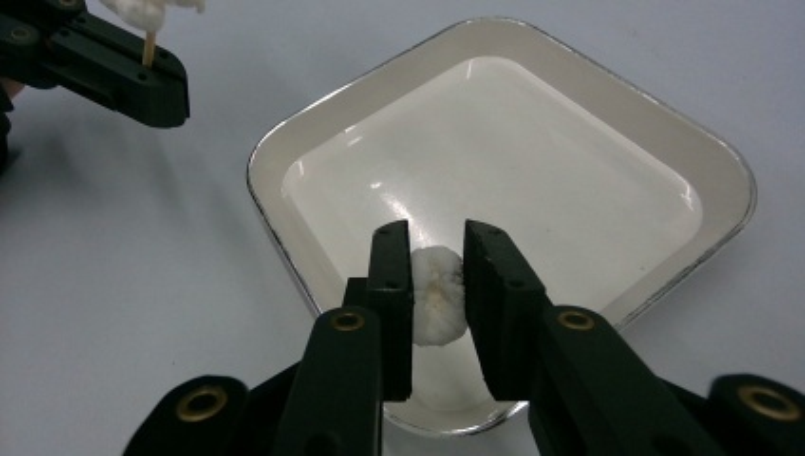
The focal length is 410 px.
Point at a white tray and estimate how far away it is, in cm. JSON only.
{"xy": [490, 132], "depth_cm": 18.7}
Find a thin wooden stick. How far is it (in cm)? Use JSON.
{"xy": [149, 46], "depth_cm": 12.8}
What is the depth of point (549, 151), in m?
0.175
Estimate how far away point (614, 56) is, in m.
0.201
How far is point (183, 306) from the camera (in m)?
0.166
